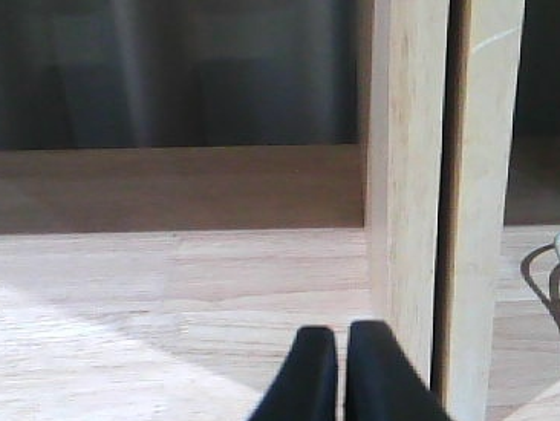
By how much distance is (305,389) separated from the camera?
0.10 metres

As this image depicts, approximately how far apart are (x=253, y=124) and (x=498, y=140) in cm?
41.8

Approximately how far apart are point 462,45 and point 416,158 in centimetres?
3.9

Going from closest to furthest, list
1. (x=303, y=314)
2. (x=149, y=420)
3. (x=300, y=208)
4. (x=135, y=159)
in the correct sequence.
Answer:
1. (x=149, y=420)
2. (x=303, y=314)
3. (x=300, y=208)
4. (x=135, y=159)

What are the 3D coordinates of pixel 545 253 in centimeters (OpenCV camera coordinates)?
(15.3, 2.5, 42.7)

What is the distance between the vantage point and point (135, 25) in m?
0.61

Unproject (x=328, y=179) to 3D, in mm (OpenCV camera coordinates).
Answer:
(33, -21, 517)

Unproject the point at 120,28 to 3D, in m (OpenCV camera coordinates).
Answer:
(-0.126, -0.145, 0.614)

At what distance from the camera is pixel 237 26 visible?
2.009 ft

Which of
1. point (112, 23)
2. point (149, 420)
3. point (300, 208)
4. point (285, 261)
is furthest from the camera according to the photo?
point (112, 23)

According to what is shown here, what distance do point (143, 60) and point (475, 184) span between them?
42.8 cm

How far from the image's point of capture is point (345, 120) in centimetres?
64.0

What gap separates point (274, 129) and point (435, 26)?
1.406ft

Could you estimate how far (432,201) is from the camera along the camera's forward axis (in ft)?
0.84

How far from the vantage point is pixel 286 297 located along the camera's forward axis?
0.40 meters

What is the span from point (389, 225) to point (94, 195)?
305 mm

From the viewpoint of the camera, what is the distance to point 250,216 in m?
0.48

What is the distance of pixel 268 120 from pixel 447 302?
0.39 m

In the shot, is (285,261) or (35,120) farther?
(35,120)

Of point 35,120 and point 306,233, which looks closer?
point 306,233

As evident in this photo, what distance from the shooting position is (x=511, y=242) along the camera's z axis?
1.442 feet

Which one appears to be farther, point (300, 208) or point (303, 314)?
point (300, 208)

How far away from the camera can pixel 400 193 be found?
0.830ft
